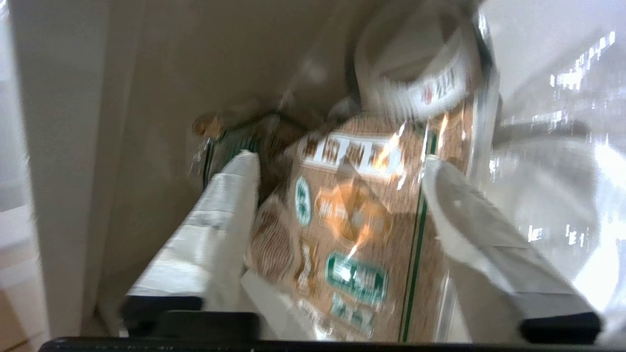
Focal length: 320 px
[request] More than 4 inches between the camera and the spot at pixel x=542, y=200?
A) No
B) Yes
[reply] B
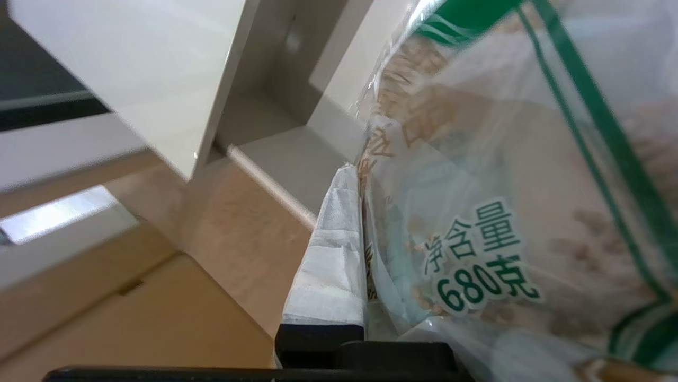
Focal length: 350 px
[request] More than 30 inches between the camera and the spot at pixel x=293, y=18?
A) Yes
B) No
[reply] B
